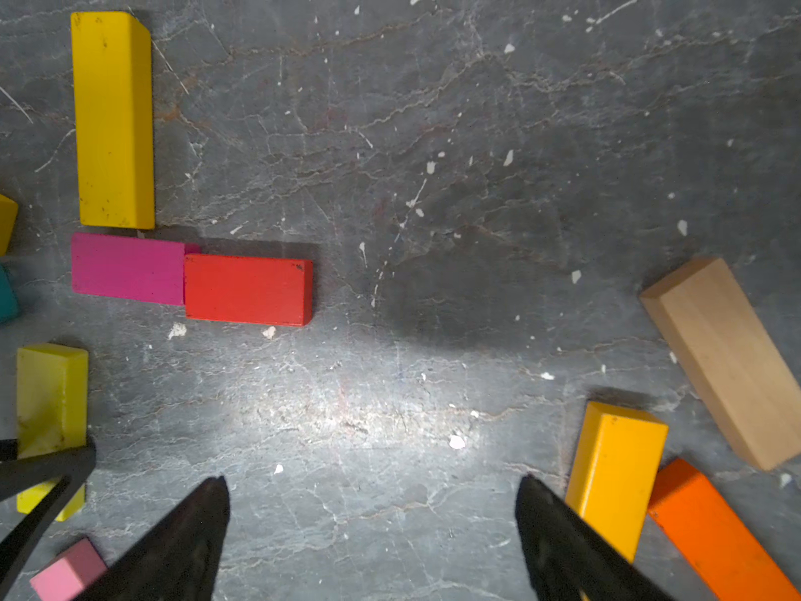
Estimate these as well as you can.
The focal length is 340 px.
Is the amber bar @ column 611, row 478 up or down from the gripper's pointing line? Down
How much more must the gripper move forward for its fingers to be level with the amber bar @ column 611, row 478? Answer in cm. Around 4.5 cm
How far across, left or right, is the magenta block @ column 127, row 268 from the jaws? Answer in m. 0.125 m left
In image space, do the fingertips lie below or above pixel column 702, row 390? Below
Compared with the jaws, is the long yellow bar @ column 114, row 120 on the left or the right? Left
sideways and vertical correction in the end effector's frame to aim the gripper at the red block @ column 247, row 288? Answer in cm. 6.5 cm left / 2.1 cm up
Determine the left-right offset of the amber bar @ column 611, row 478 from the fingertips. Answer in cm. 10.6 cm right
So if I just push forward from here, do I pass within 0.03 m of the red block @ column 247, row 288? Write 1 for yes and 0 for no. 0
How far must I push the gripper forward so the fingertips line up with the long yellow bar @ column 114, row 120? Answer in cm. Around 11.2 cm
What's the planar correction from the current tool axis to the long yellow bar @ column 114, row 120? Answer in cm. 12.6 cm left / 8.8 cm up
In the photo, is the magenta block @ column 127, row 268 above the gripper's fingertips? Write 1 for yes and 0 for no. 1
